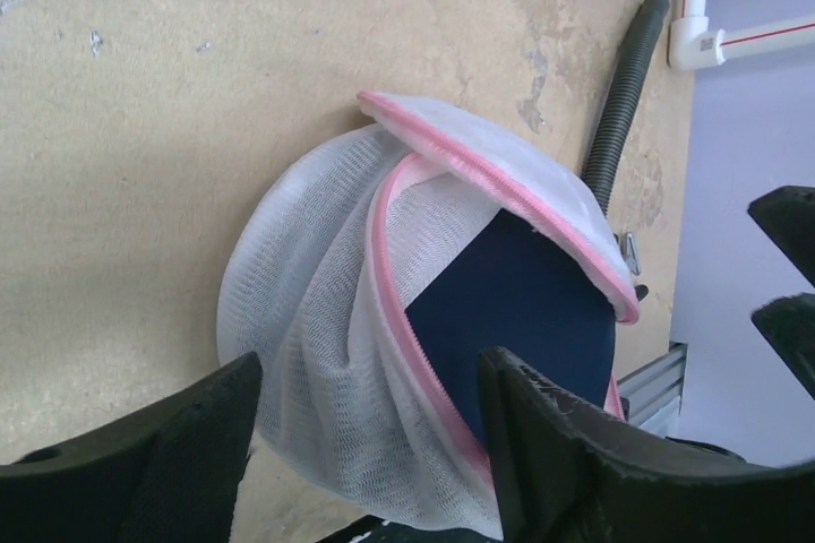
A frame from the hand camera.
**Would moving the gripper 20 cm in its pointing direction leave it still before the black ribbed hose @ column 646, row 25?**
Yes.

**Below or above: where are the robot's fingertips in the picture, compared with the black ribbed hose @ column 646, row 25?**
Below.

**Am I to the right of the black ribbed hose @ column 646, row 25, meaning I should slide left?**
No.

